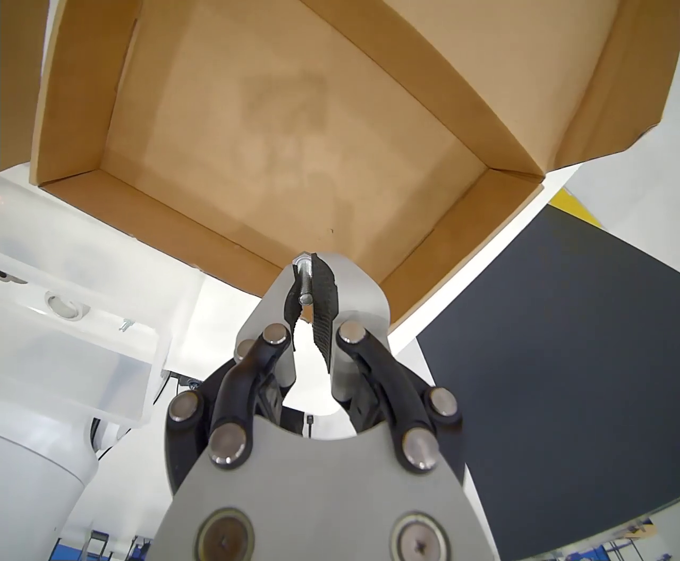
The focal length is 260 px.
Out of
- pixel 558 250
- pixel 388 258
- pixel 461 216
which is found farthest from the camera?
pixel 558 250

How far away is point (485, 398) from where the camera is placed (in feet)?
2.530

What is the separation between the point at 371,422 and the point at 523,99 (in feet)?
0.677

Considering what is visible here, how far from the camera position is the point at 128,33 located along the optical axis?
6.93 inches

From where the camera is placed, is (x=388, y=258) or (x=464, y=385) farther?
(x=464, y=385)

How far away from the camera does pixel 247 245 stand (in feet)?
0.885

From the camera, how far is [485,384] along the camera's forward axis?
2.585ft

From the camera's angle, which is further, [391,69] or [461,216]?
[461,216]

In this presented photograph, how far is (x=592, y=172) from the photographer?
34.95 inches

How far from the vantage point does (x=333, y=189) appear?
23.9 centimetres

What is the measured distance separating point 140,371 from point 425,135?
1.489 feet

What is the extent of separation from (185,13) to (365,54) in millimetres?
133

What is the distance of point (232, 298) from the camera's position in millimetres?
315

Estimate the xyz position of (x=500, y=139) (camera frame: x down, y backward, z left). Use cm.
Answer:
(-9.3, -17.2, -12.4)

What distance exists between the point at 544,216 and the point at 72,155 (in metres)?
1.196

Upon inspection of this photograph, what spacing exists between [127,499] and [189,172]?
8.845ft

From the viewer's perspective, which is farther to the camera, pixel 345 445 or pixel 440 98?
pixel 440 98

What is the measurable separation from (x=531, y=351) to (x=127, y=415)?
94.3 cm

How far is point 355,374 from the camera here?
0.278 feet

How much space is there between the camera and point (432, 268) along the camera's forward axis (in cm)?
23.2

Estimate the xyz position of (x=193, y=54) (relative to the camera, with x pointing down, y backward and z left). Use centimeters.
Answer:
(-16.4, -18.5, 9.9)

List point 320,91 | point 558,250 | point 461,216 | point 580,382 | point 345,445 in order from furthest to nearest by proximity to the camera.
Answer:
point 558,250 > point 580,382 > point 461,216 > point 320,91 > point 345,445

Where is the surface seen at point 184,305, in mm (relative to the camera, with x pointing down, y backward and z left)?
(43, -318, 175)
